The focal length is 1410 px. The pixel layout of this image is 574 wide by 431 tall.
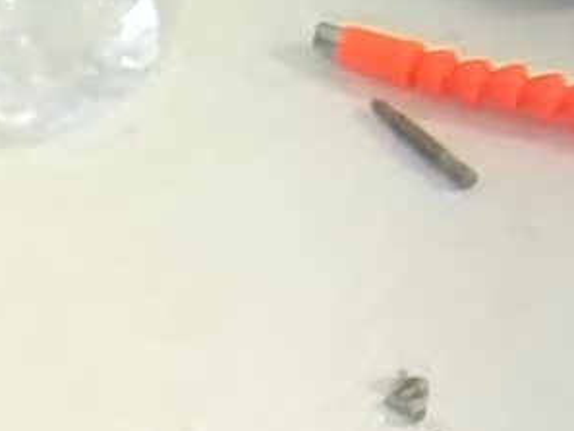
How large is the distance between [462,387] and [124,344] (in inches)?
3.92

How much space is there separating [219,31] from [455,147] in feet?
0.33

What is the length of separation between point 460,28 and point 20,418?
20.2 cm

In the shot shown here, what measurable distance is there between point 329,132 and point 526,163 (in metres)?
0.07

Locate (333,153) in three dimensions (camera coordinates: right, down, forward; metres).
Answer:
(0.015, -0.020, 0.456)

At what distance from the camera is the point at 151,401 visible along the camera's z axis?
15.78 inches

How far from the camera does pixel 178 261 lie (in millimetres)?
435

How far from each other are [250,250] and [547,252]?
91 mm

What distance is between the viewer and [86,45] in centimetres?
46.3

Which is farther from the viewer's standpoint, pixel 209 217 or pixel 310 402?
pixel 209 217

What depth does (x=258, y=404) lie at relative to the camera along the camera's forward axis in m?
0.40

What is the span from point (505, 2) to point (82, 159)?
15.8 centimetres

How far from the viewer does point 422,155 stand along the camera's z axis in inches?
17.64

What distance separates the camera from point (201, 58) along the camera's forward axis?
1.596ft

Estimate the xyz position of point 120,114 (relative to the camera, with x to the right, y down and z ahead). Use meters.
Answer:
(-0.055, -0.033, 0.476)

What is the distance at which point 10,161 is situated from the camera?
1.533 feet

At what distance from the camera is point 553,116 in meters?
0.44

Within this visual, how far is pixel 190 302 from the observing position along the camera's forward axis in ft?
1.39

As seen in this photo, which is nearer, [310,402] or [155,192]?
[310,402]

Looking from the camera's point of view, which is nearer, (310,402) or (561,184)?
(310,402)

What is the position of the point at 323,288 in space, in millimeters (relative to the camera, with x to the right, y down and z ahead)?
(11, 22, 422)
